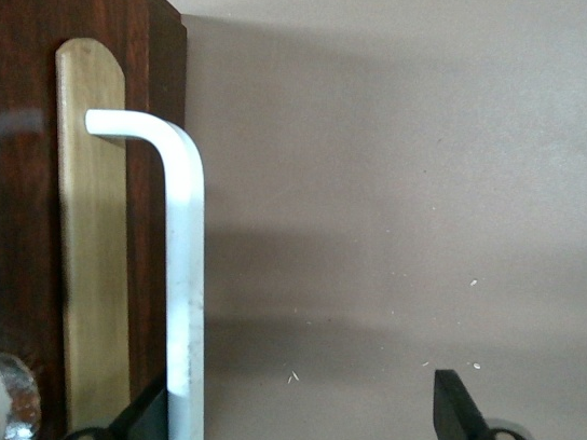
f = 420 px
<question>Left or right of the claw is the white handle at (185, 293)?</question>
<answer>left</answer>
